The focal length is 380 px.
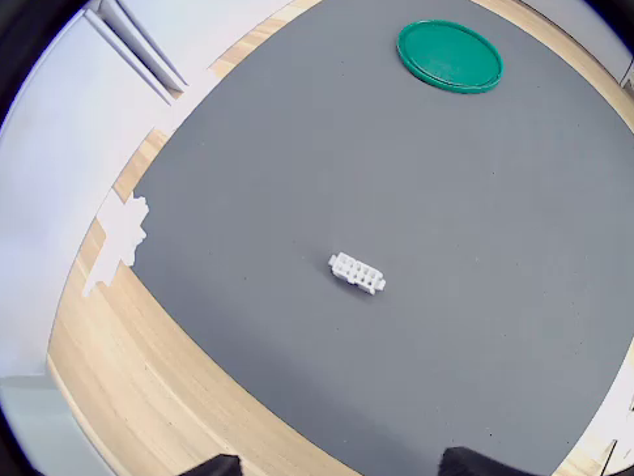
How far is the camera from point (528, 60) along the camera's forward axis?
217 mm

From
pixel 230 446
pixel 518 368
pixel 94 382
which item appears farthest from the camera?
pixel 94 382

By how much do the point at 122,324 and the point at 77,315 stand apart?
7.1 centimetres

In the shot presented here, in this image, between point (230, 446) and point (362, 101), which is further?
point (362, 101)

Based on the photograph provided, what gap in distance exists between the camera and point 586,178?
0.19 metres

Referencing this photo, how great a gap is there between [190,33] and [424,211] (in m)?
0.22

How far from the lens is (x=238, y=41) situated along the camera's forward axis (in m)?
0.27

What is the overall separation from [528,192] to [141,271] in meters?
0.27

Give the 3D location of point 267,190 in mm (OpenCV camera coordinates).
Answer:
(-31, -30, 228)

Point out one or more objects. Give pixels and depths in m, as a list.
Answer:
- flat round dark-green lid (449, 55): 0.224 m
- dark grey mat (464, 229): 0.201 m
- tiny white ribbed plastic terminal (357, 272): 0.185 m

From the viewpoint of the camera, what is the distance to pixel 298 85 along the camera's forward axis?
0.24 metres

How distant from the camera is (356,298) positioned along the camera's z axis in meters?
0.20

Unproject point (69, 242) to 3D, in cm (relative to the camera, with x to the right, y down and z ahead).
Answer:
(-22.1, -0.3, 24.1)

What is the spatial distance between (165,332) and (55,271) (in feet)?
0.47

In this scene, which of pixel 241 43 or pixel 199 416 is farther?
pixel 241 43

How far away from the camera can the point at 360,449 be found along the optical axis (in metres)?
0.18

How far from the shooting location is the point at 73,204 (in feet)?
0.74

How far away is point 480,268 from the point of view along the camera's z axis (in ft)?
0.64
